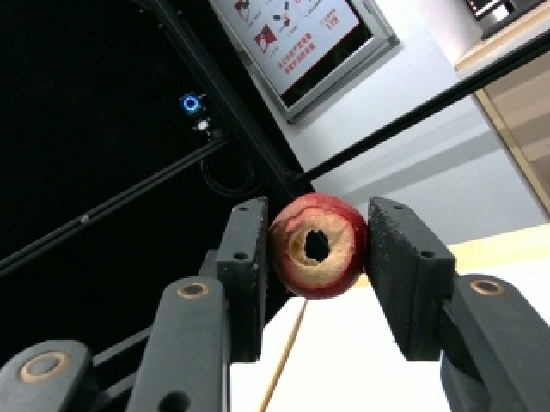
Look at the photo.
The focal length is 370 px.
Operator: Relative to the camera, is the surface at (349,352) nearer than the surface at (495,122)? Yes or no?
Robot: yes
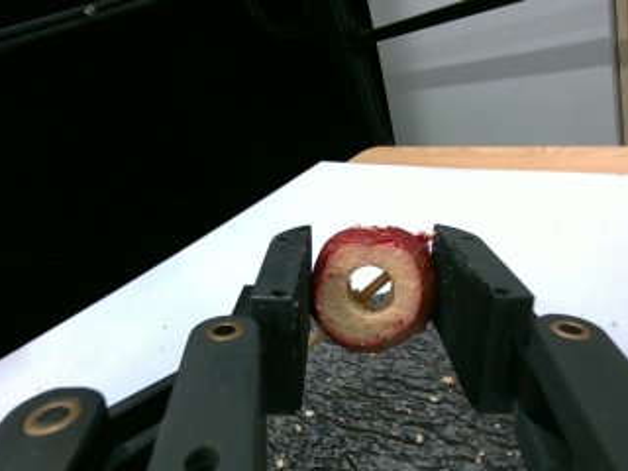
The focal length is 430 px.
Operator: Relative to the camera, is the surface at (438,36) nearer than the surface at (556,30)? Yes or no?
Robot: no
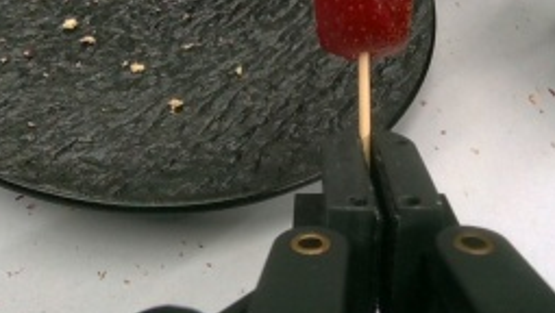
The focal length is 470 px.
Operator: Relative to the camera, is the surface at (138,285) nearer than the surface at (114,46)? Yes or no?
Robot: yes
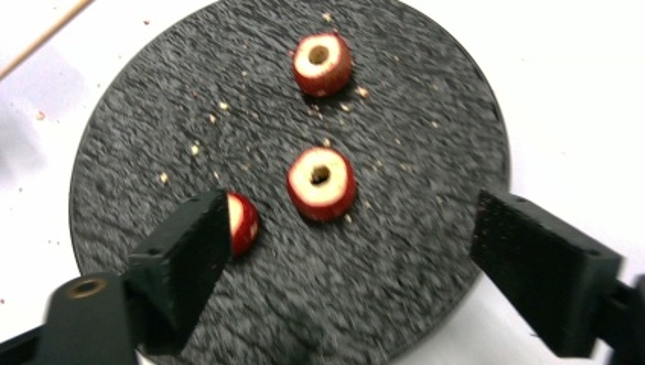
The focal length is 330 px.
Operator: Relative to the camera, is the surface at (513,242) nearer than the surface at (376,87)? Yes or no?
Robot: yes
